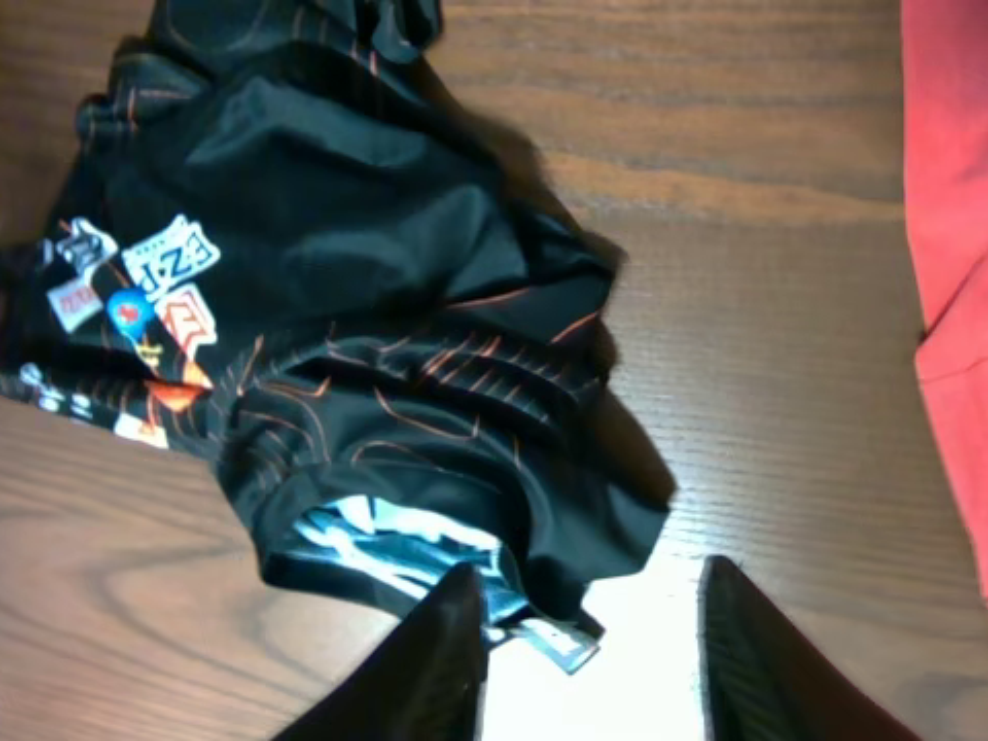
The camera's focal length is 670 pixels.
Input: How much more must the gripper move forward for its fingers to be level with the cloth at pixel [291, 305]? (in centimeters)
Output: Something like 17.0 centimeters.
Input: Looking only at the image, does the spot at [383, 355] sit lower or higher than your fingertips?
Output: In the image, the spot at [383, 355] appears higher than the fingertips.
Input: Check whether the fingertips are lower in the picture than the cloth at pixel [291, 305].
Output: Yes.
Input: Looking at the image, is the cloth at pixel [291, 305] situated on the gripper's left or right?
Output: Left, as far as I can tell.
